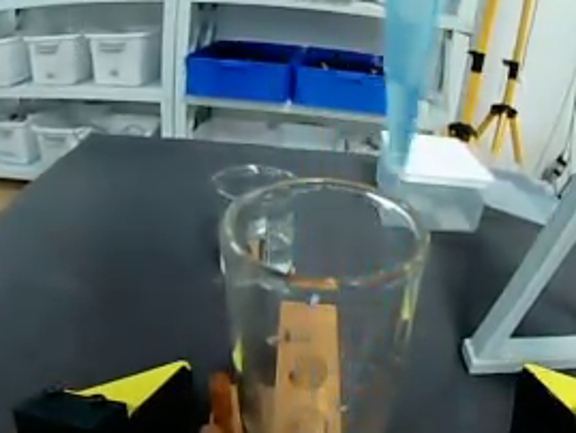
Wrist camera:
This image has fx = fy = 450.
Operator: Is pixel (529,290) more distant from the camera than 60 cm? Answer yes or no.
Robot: No.
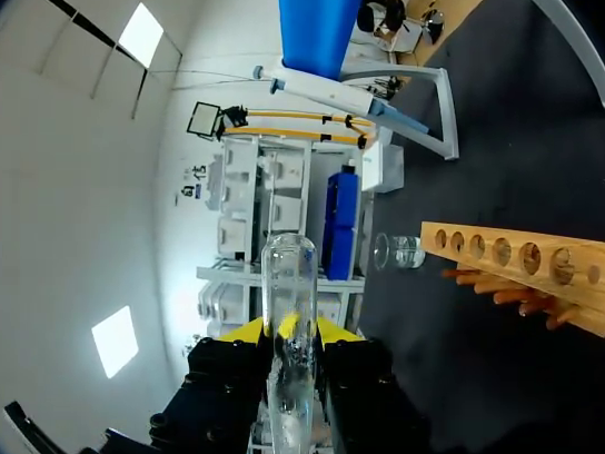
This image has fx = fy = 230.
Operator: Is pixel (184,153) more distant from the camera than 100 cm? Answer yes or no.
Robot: Yes.
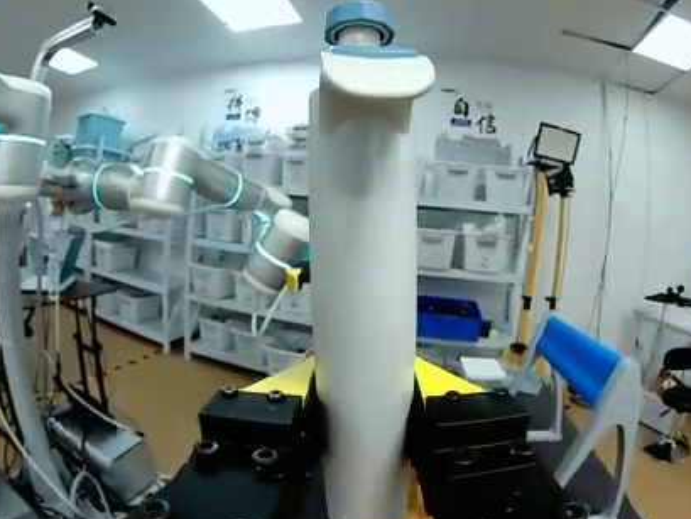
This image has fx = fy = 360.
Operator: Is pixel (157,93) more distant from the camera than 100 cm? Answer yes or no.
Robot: Yes.
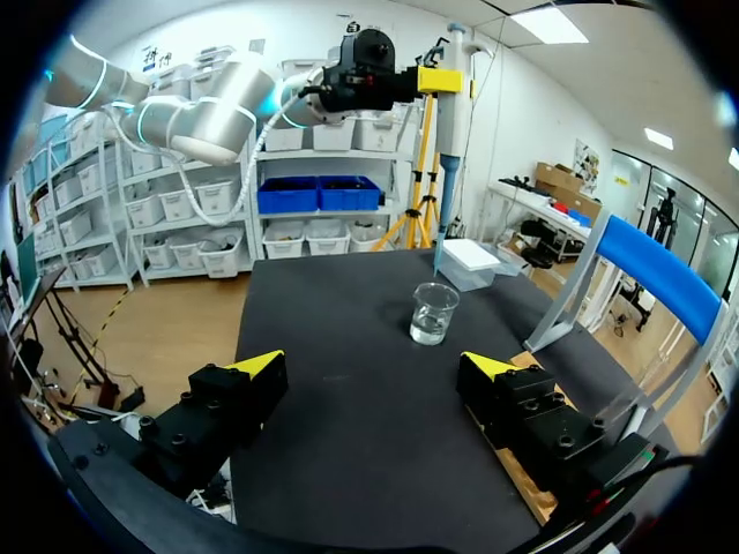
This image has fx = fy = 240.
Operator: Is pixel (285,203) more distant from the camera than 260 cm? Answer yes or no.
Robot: No.
